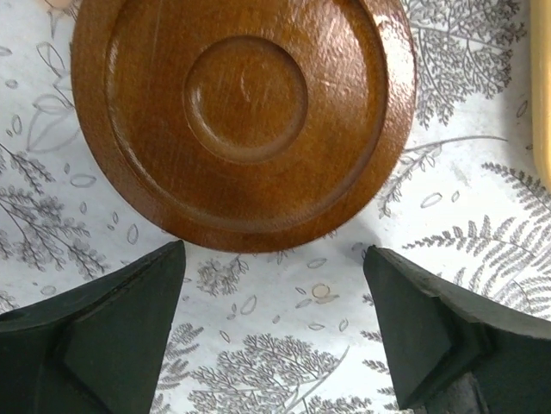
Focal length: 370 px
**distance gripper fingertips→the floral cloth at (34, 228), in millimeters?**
Around 99mm

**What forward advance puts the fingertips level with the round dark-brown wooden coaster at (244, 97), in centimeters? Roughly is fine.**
Around 3cm

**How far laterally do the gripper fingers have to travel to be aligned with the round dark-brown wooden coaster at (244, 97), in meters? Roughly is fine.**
Left 0.01m

